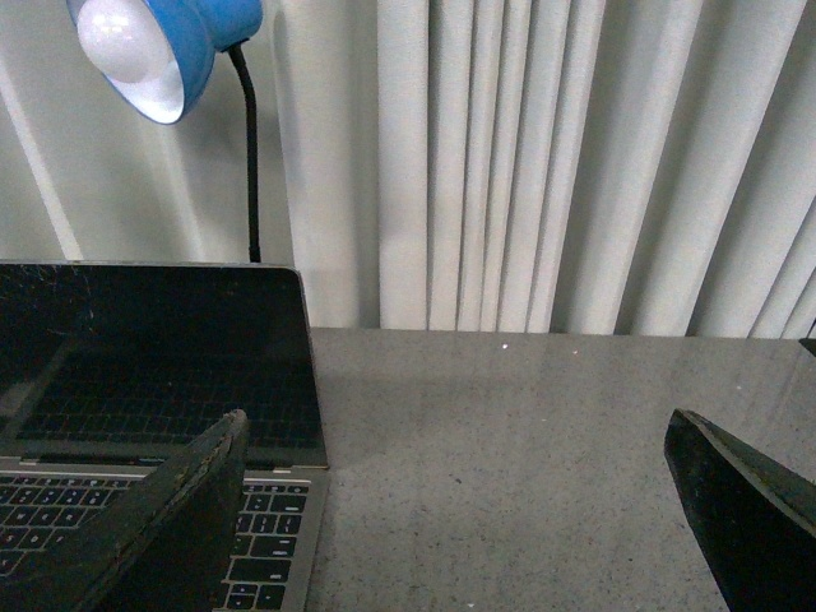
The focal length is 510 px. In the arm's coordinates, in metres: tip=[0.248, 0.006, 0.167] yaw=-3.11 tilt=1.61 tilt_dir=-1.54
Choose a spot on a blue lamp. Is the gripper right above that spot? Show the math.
Blue lamp: at (167, 43)
Going straight down, the gripper lands: below the image
Offset right in the image ≈ -0.175 m
Offset up in the image ≈ 0.314 m
Image right, in the arm's axes = (cos(yaw), sin(yaw)) = (cos(-3.11), sin(-3.11)) = (-1.000, -0.032)
Image up, in the arm's axes = (-sin(yaw), cos(yaw)) = (0.032, -1.000)
Move = offset right · image right + offset up · image up = -0.175 · (-1.000, -0.032) + 0.314 · (0.032, -1.000) = (0.185, -0.308) m
New position = tip + move = (0.248, 0.006) + (0.185, -0.308) = (0.433, -0.302) m
Length of the move = √(0.185² + (-0.308)²) = 0.359 m
Lined up (within 0.02 m)? 0.359 ≥ 0.02, so no
